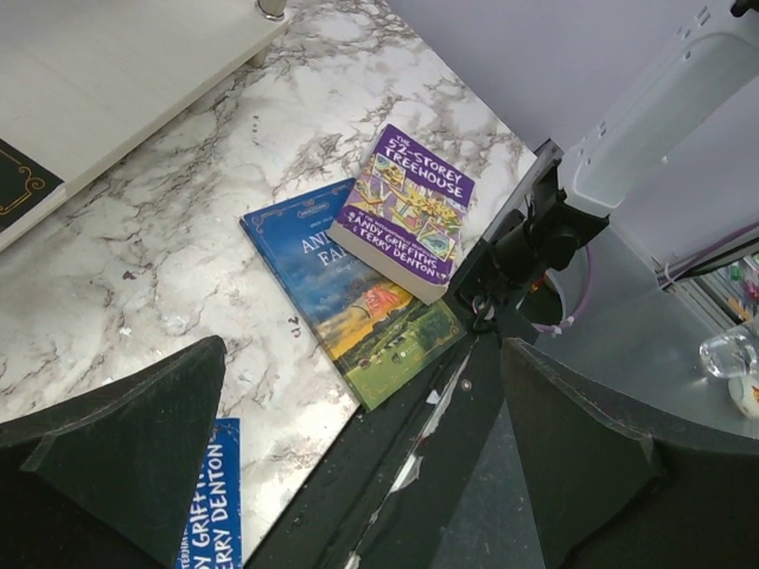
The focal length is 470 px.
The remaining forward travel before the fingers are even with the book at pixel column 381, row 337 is 6.6 inches.
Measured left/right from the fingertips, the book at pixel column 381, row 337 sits 0.2 inches right.
